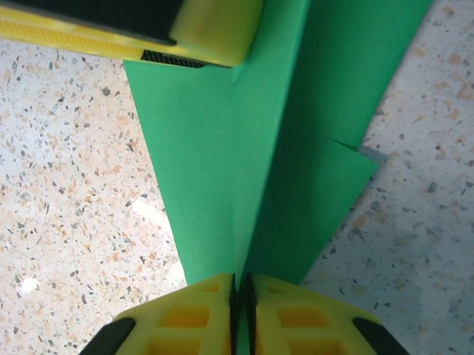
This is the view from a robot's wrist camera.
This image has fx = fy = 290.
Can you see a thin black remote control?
no
